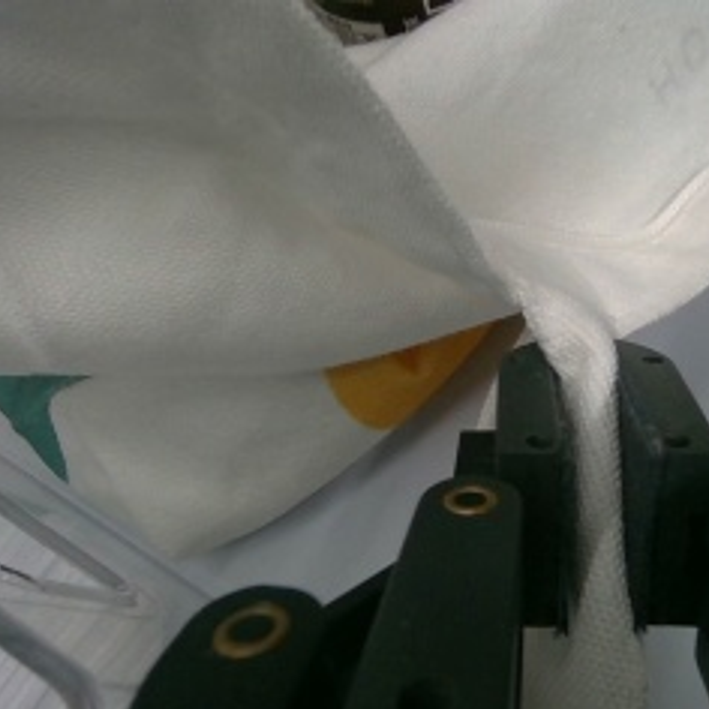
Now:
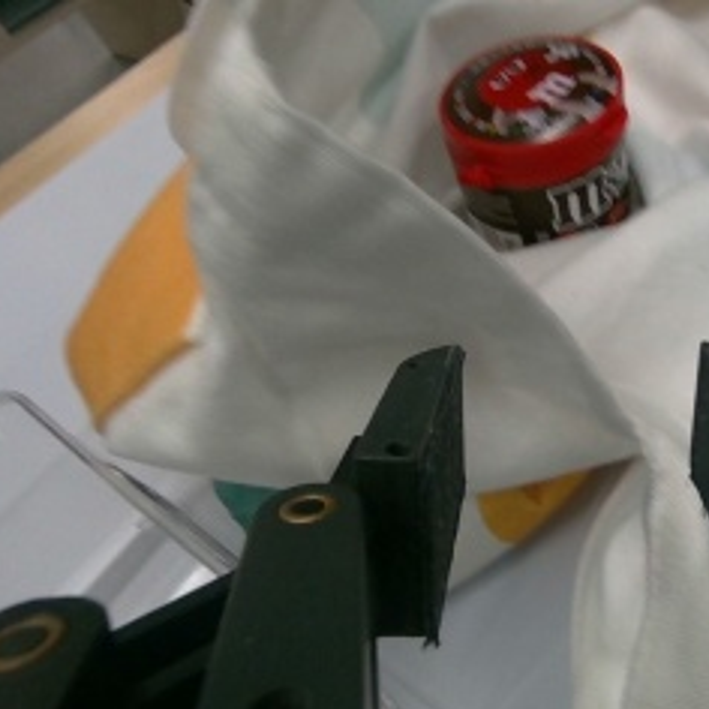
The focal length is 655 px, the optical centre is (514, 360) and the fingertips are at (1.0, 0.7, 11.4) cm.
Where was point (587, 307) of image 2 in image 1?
[456, 84]
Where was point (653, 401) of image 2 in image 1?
[545, 243]
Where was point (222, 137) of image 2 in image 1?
out of view
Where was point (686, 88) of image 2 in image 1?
out of view
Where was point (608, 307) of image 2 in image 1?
[487, 85]
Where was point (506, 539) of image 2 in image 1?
[379, 423]
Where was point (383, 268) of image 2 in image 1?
out of view
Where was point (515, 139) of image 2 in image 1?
out of view
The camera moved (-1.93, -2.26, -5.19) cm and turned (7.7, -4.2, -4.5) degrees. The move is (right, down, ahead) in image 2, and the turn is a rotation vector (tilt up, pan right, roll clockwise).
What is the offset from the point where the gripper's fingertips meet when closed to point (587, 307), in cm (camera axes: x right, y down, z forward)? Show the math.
Same point in image 1: (456, 84)
Lens distortion: small
With the camera's turn undone = (456, 84) rotated by (-7.7, 4.2, 4.5) degrees = (523, 182)
Shift in y = 182 - 307 = -125 px
Pixels from centre = 182 - 360 = -178 px
Depth = (focal length * move down - pixels from centre * move ahead) / shift = (655 * (-2.26) - (-178) * (-5.19)) / (-125) = (-1480.3 - 923.82) / (-125) = -2404.12 / (-125) = 19.2 cm
Right of the camera = (x - centre x) * depth / focal length = (587 - 514) * 19.2 / 655 = 2.1 cm
Down from the camera = (y - centre y) * depth / focal length = (307 - 360) * 19.2 / 655 = -1.6 cm
From the fingertips = (right, down, depth) - fingertips = (2.1, -1.6, 19.2) - (1.0, 0.7, 11.4) = (1.1, -2.3, 7.8) cm
Is that point where the fingertips would close? no
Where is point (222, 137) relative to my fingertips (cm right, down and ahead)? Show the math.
Same point in image 1: out of view, so can't triangulate
Estimated depth ≈ 11.7 cm
Right of the camera = (x - centre x) * depth / focal length = (222 - 514) * 11.7 / 655 = -5.2 cm
Down from the camera = (y - centre y) * depth / focal length = (137 - 360) * 11.7 / 655 = -4.0 cm
From the fingertips = (right, down, depth) - fingertips = (-5.2, -4.0, 11.7) - (1.0, 0.7, 11.4) = (-6.2, -4.7, 0.3) cm
Is that point where the fingertips would close? no
